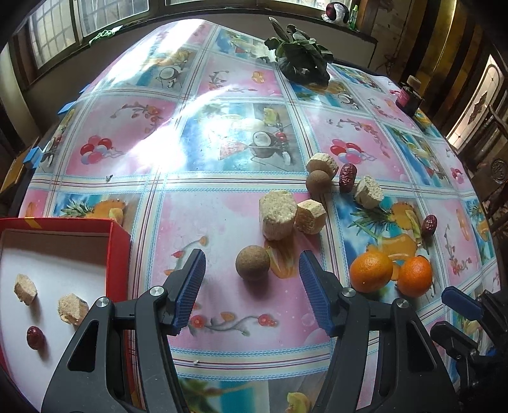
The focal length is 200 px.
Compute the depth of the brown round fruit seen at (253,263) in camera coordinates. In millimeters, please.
118
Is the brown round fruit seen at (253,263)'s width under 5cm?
Yes
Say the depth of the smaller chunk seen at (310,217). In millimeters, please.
133
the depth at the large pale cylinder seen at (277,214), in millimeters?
127
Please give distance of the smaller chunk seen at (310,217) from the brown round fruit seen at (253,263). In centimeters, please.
5.1
